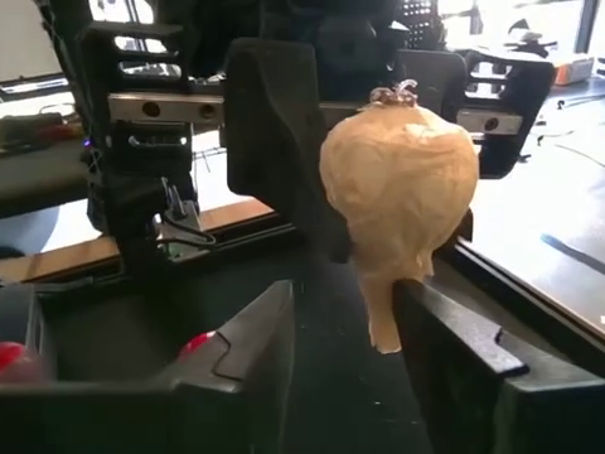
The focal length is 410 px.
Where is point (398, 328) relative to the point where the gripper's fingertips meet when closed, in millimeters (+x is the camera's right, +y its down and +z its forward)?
(11, 7, -5)

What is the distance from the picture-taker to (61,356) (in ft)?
1.465

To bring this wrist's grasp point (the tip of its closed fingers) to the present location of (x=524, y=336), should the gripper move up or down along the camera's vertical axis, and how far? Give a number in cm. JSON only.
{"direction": "down", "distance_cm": 8.8}

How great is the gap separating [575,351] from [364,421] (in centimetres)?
20.5

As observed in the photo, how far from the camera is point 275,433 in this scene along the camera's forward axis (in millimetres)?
79

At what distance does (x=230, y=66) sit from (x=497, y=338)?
116mm

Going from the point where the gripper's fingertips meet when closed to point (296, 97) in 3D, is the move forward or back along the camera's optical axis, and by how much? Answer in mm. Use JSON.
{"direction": "forward", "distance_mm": 24}

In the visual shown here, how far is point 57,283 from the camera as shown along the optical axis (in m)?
0.563

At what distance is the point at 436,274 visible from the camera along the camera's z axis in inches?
19.55

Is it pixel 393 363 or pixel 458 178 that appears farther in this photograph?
pixel 393 363

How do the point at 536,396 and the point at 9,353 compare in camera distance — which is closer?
the point at 536,396

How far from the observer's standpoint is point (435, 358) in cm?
8.0

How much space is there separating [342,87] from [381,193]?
0.296 ft

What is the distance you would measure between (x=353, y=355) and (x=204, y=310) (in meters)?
0.188

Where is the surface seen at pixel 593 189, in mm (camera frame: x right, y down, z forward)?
(1791, -230, 2450)

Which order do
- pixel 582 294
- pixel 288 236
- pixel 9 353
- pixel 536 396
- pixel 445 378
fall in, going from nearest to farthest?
pixel 536 396, pixel 445 378, pixel 9 353, pixel 288 236, pixel 582 294

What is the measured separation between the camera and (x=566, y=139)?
3149mm

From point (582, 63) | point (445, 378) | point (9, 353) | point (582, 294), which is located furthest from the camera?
point (582, 63)

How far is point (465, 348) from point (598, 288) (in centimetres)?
205.5

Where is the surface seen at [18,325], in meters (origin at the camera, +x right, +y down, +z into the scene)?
(-0.283, 0.099, 0.414)

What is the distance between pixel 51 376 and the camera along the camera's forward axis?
0.390m

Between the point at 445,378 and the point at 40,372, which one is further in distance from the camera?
the point at 40,372

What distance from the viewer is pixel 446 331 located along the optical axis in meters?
0.075

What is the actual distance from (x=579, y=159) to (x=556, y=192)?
616 mm

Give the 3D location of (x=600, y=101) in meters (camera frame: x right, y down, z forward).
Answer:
(2.895, -1.220, 3.856)

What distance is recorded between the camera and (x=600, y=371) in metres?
0.342

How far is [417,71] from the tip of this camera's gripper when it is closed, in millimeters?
90
